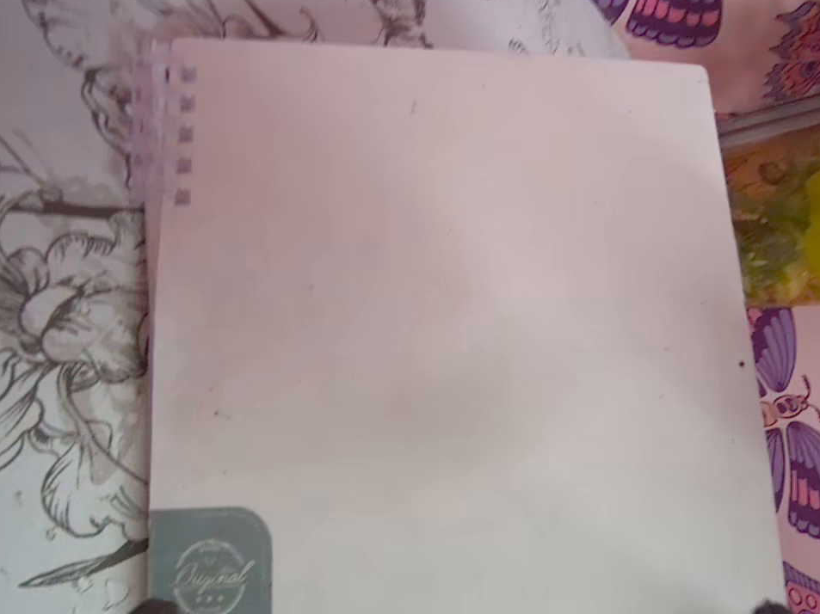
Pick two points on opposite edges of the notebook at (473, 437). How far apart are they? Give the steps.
True size ≈ 18.9 cm
Edge pixels: (152, 436), (763, 438)
Apparent size = √((763 − 152)² + (438 − 436)²) = 611 px
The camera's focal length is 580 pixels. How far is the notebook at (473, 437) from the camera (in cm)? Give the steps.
Distance = focal length × true size / apparent size = 580 × 18.9 / 611 = 17.9 cm
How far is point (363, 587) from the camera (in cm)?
16.7
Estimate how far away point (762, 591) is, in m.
0.180
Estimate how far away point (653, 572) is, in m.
0.177
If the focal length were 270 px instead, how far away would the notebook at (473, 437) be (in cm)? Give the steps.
Distance = focal length × true size / apparent size = 270 × 18.9 / 611 = 8.4 cm
